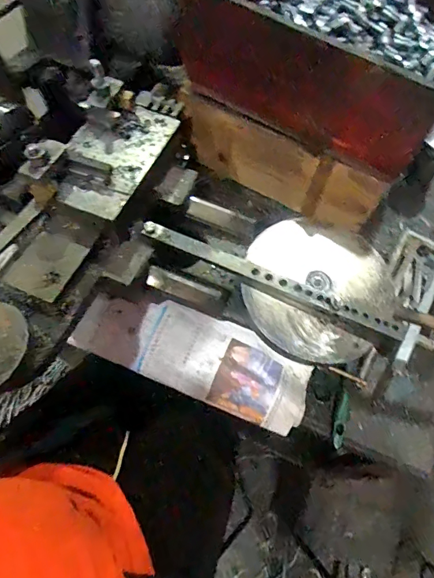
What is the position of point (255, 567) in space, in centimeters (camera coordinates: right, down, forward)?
(10.2, 70.4, 111.8)

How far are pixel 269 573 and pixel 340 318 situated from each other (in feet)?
3.07

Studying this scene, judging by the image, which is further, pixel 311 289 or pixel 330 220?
pixel 330 220

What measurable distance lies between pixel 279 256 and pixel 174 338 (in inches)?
7.50

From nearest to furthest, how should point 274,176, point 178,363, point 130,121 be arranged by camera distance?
1. point 130,121
2. point 178,363
3. point 274,176

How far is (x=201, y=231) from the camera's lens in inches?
22.51

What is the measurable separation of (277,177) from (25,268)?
1.342ft

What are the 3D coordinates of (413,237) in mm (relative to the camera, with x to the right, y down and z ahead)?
(326, -87, 639)

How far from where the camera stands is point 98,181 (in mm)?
474

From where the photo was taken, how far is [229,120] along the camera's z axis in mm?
622

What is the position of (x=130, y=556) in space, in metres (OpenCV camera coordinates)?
(-0.089, 0.277, 0.464)

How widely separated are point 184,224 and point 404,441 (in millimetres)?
420

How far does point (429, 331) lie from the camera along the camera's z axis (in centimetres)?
57.8

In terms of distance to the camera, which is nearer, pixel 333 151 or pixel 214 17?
pixel 214 17

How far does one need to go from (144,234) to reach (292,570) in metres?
1.02

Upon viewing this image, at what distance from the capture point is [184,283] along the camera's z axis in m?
0.50

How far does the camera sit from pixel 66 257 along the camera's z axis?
48.5 cm

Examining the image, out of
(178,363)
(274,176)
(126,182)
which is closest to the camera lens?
(126,182)

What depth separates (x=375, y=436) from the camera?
0.56 metres

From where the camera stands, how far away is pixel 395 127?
484mm

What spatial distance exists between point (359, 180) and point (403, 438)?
1.190 feet

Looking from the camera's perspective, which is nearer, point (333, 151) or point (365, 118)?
point (365, 118)

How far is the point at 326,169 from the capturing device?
0.58 m
